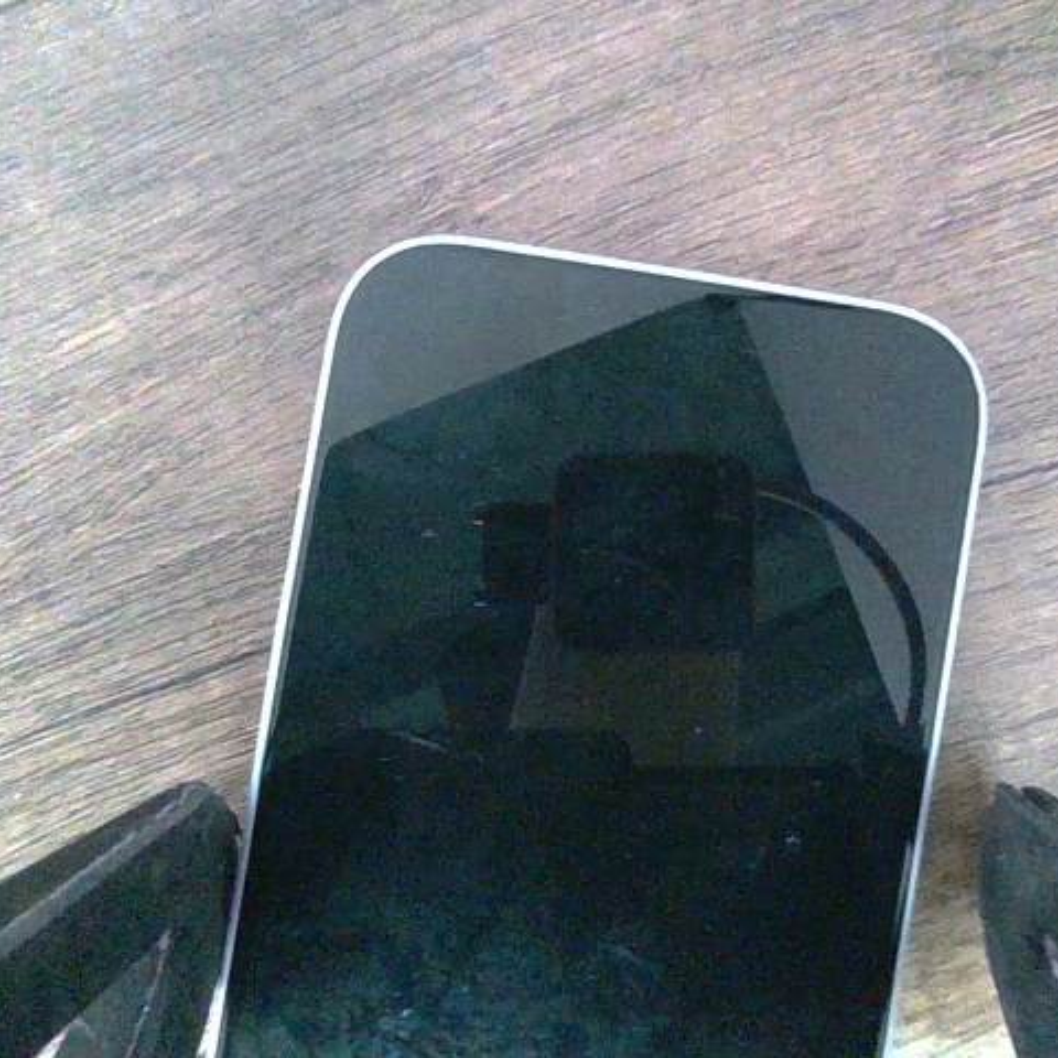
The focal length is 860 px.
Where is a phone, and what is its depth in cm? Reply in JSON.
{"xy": [600, 728], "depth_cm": 9.3}
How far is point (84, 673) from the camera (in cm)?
10.1
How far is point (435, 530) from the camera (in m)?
0.094
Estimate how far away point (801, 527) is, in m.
0.094
